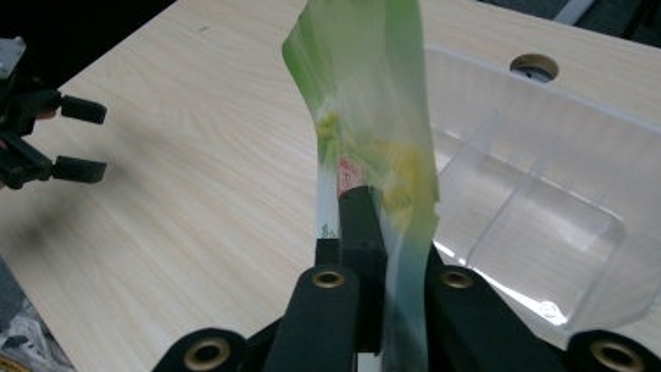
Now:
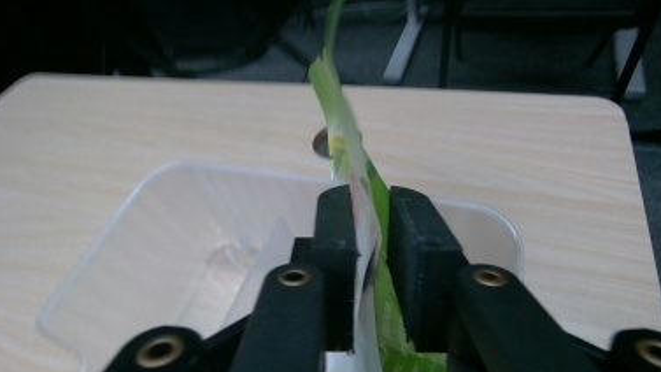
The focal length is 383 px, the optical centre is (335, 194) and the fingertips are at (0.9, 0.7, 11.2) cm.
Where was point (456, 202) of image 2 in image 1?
out of view
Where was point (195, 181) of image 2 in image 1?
[434, 64]
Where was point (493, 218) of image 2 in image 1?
out of view
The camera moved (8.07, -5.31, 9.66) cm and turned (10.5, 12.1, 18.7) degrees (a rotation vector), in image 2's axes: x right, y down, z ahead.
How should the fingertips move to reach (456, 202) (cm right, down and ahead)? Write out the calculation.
Same point in image 1: out of view, so can't triangulate
Estimated depth ≈ 20.0 cm
Right of the camera = (x − centre x) × depth ÷ focal length = (456 − 335) × 20.0 ÷ 383 = 6.3 cm
Down from the camera = (y − centre y) × depth ÷ focal length = (202 − 194) × 20.0 ÷ 383 = 0.4 cm
Offset = (right, down, depth) − fingertips = (6.3, 0.4, 20.0) − (0.9, 0.7, 11.2) = (5.4, -0.3, 8.8) cm
Would closing now pinch that exact spot? no
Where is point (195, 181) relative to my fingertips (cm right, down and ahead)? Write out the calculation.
Same point in image 1: (434, 64)
Lens distortion: small
Without the rotation = (434, 64) rotated by (-10.5, -12.1, -18.7) degrees = (317, 129)
Shift in x = 317 − 195 = 122 px
Pixels from centre = 317 − 335 = -18 px
Depth = (focal length × move right − pixels from centre × move ahead) ÷ shift = (383 × 8.07 − (-18) × 9.66) ÷ 122 = (3090.81 − (-173.88)) ÷ 122 = 3264.69 ÷ 122 = 26.8 cm
Right of the camera = (x − centre x) × depth ÷ focal length = (195 − 335) × 26.8 ÷ 383 = -9.8 cm
Down from the camera = (y − centre y) × depth ÷ focal length = (181 − 194) × 26.8 ÷ 383 = -0.9 cm
Offset = (right, down, depth) − fingertips = (-9.8, -0.9, 26.8) − (0.9, 0.7, 11.2) = (-10.7, -1.6, 15.6) cm
Would closing now pinch that exact spot? no
